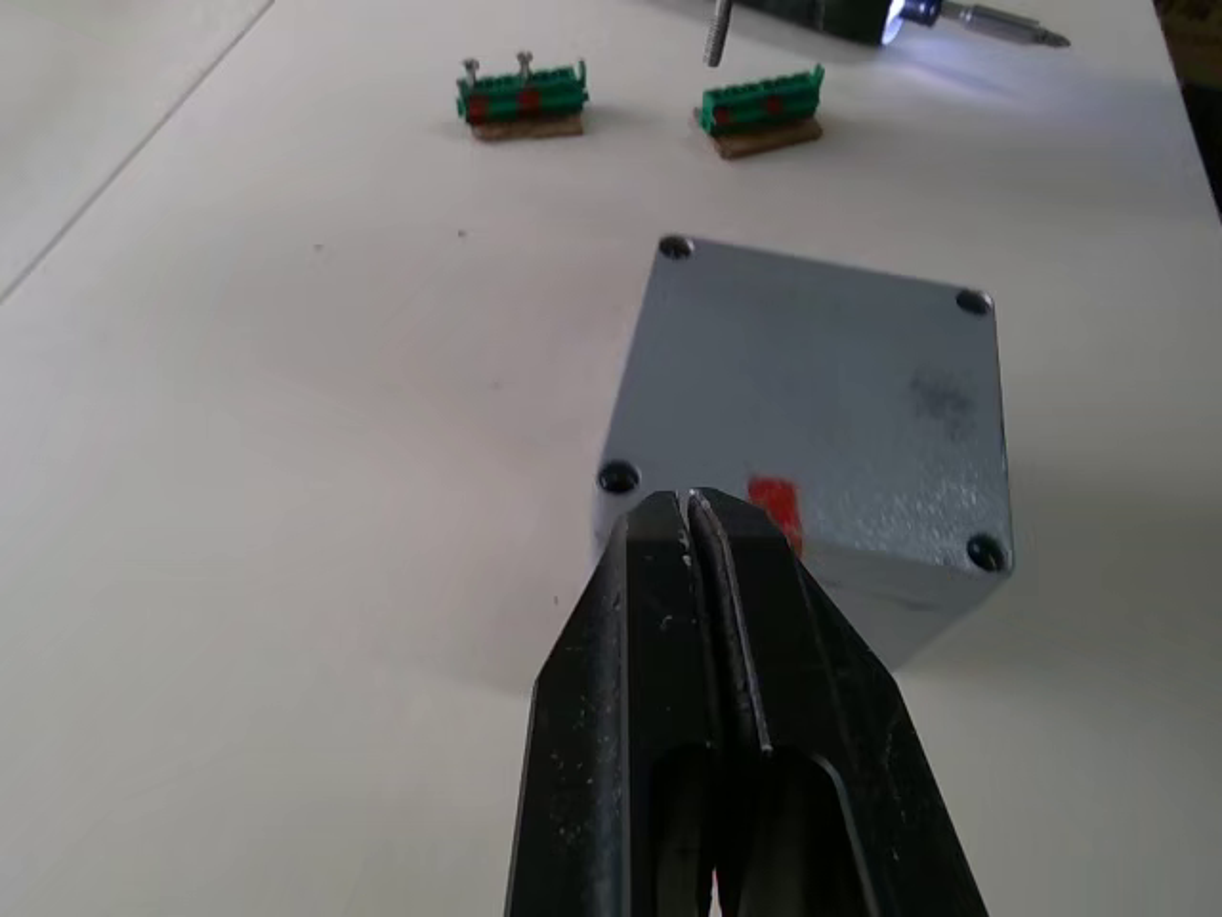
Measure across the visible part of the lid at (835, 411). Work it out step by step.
True size ≈ 7.1 cm
Edge pixels: (625, 373), (1003, 442)
Size in the image = √((1003 - 625)² + (442 - 373)²) = 384 px
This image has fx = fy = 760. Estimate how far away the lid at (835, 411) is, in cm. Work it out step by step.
Depth = focal length × true size / size in the image = 760 × 7.1 / 384 = 14.1 cm
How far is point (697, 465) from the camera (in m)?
0.131
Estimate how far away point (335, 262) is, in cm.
24.3
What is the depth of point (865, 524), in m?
0.125
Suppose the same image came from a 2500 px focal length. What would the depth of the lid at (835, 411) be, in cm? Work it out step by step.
Depth = focal length × true size / size in the image = 2500 × 7.1 / 384 = 46.2 cm
